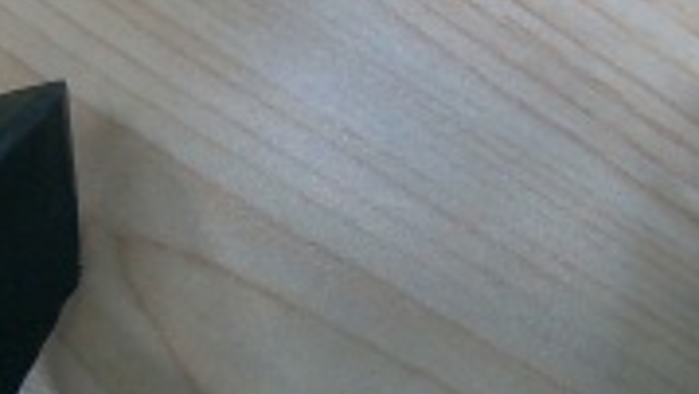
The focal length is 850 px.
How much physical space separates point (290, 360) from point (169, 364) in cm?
1.4

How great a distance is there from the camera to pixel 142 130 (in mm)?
109

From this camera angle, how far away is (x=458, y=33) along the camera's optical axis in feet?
0.378

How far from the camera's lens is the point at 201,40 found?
114 mm

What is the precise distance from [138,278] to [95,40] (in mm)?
34

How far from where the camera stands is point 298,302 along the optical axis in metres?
0.101

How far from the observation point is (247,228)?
0.343 ft

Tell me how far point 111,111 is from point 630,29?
7.1cm

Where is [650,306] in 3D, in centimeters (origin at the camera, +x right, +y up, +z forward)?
(3.5, -1.2, 10.3)

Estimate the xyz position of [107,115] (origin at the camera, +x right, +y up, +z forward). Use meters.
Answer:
(-0.032, 0.011, 0.110)

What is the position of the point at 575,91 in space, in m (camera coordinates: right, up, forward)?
(0.030, 0.014, 0.112)

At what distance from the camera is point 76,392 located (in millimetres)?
97

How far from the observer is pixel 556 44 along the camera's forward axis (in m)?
0.115

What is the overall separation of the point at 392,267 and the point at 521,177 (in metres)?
0.020

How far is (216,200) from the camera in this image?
106mm

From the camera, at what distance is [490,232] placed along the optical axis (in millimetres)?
105

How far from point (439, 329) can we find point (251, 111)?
0.036 metres

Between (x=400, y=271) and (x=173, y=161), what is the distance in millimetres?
32
